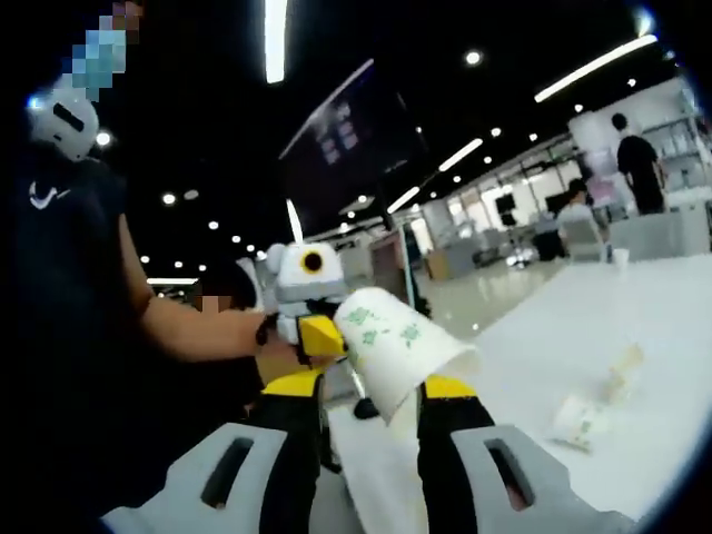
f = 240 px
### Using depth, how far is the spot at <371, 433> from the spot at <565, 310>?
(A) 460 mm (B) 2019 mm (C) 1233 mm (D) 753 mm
D

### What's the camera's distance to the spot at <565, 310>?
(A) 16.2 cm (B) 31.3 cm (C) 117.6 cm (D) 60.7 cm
D

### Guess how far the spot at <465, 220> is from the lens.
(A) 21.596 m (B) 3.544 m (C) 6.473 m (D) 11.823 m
C

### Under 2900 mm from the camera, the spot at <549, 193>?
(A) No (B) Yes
A

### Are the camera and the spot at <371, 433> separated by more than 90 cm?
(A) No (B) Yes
A

